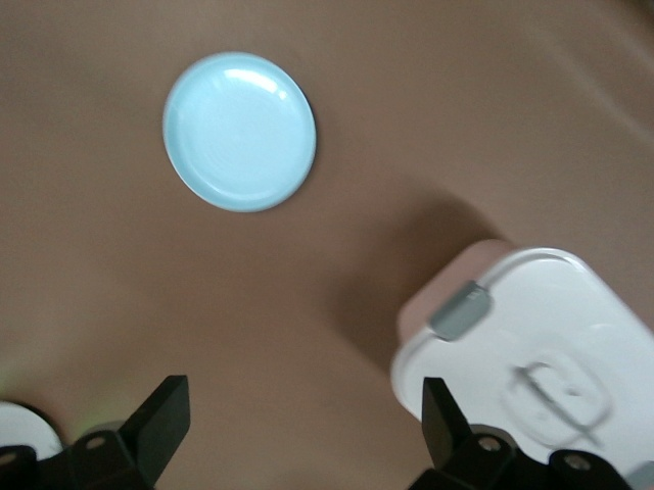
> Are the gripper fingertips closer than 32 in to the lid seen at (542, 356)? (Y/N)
Y
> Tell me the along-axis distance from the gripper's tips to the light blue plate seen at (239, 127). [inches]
About 13.7 in, forward only.
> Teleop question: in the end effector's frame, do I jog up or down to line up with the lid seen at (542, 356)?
Move down.
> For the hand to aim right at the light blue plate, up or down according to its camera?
Up.
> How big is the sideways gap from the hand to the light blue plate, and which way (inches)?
From here, 4.1 in to the left.
